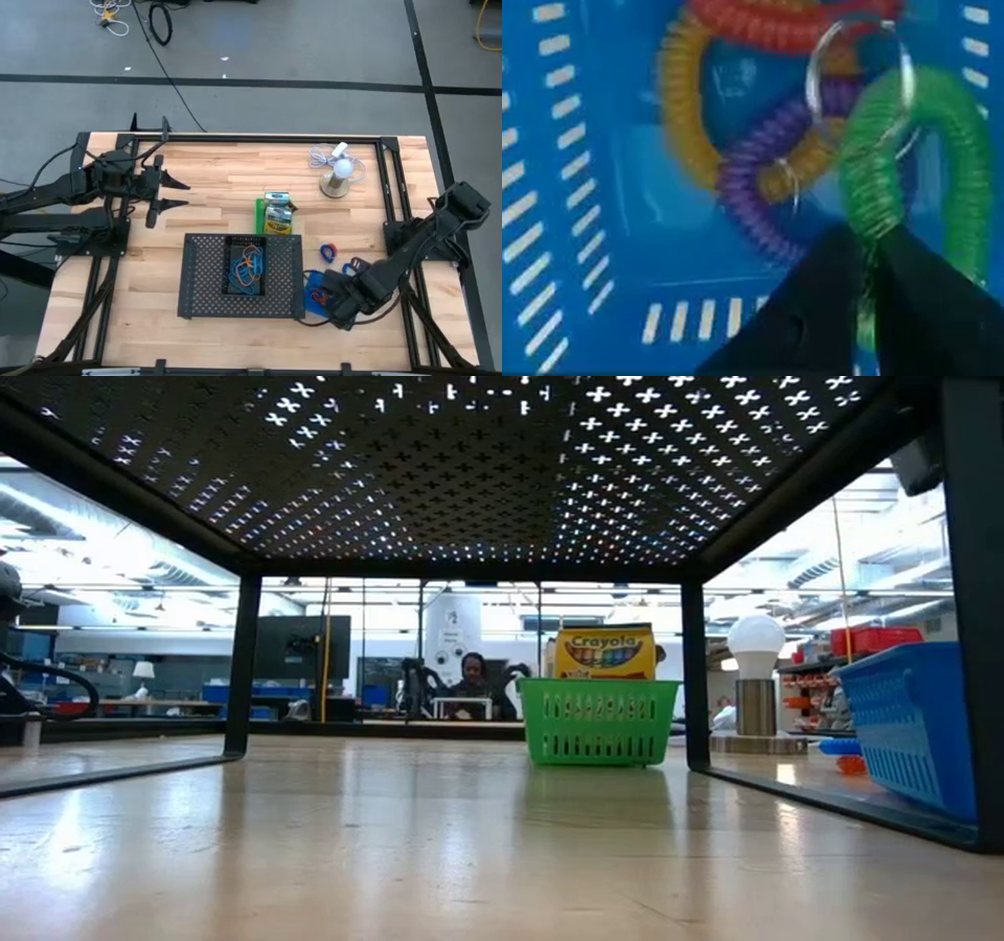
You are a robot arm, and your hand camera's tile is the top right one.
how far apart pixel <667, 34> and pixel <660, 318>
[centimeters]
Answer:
7.5 centimeters or so.
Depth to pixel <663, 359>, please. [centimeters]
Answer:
Around 16.4 centimeters.
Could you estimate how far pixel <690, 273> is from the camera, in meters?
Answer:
Estimated at 0.176 meters.
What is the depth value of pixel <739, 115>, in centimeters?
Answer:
It's about 15.7 centimeters away.
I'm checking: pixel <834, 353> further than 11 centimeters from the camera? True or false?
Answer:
False
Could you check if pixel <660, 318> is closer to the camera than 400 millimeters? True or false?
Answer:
True
